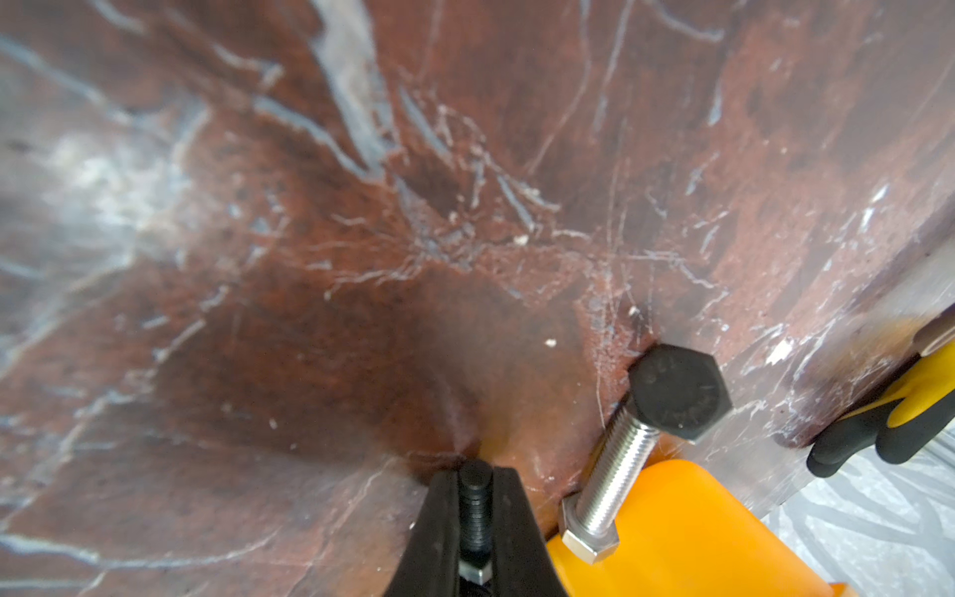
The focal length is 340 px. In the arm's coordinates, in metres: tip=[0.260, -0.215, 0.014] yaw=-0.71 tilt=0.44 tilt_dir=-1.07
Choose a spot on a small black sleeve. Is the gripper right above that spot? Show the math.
Small black sleeve: at (476, 510)
Where the gripper would land: (476, 487)
Offset right in the image: about -0.003 m
Offset up in the image: about 0.002 m
Image right, in the arm's axes = (cos(yaw), sin(yaw)) = (cos(-0.71), sin(-0.71)) = (0.758, -0.652)
Image up, in the arm's axes = (-sin(yaw), cos(yaw)) = (0.652, 0.758)
Move = offset right * image right + offset up * image up = -0.003 * (0.758, -0.652) + 0.002 * (0.652, 0.758) = (-0.001, 0.003) m
New position = tip + move = (0.260, -0.215) + (-0.001, 0.003) = (0.259, -0.212) m
Length of the move = sqrt((-0.001)^2 + 0.003^2) = 0.003 m
Lined up (within 0.02 m)? 0.003 < 0.02, so yes
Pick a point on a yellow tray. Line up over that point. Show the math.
Yellow tray: at (698, 527)
Where the gripper would land: (476, 487)
Offset right in the image: about 0.083 m
Offset up in the image: about -0.047 m
Image right, in the arm's axes = (cos(yaw), sin(yaw)) = (cos(-0.71), sin(-0.71)) = (0.758, -0.652)
Image up, in the arm's axes = (-sin(yaw), cos(yaw)) = (0.652, 0.758)
Move = offset right * image right + offset up * image up = 0.083 * (0.758, -0.652) + (-0.047) * (0.652, 0.758) = (0.032, -0.090) m
New position = tip + move = (0.260, -0.215) + (0.032, -0.090) = (0.292, -0.305) m
Length of the move = sqrt(0.032^2 + (-0.090)^2) = 0.096 m
Lined up to begin with (within 0.02 m)? 0.096 >= 0.02, so no
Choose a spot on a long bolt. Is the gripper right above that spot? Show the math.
Long bolt: at (620, 465)
Where the gripper would land: (476, 487)
Offset right in the image: about 0.052 m
Offset up in the image: about -0.016 m (measured parallel to the ground, though from here the point appears above the landing spot)
Image right, in the arm's axes = (cos(yaw), sin(yaw)) = (cos(-0.71), sin(-0.71)) = (0.758, -0.652)
Image up, in the arm's axes = (-sin(yaw), cos(yaw)) = (0.652, 0.758)
Move = offset right * image right + offset up * image up = 0.052 * (0.758, -0.652) + (-0.016) * (0.652, 0.758) = (0.029, -0.046) m
New position = tip + move = (0.260, -0.215) + (0.029, -0.046) = (0.289, -0.261) m
Length of the move = sqrt(0.029^2 + (-0.046)^2) = 0.054 m
Lined up (within 0.02 m)? 0.054 >= 0.02, so no
